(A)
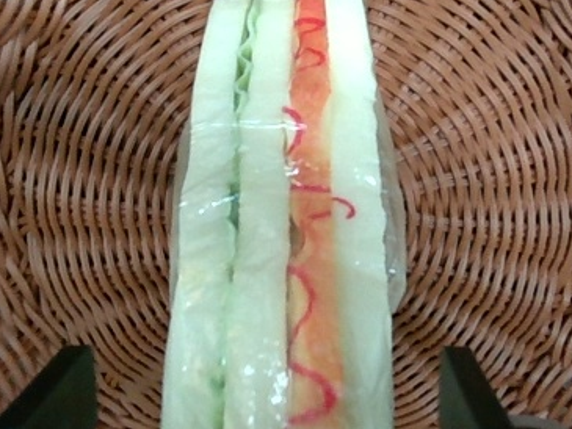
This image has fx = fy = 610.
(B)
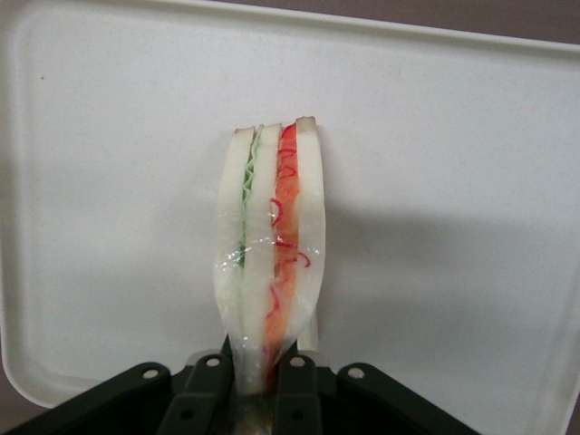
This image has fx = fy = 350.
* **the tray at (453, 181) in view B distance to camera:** 21.1 cm
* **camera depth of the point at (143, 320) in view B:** 23.9 cm
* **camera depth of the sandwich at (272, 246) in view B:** 14.1 cm
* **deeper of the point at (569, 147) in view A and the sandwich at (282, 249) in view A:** the point at (569, 147) in view A
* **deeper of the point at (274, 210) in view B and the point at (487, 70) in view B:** the point at (487, 70) in view B
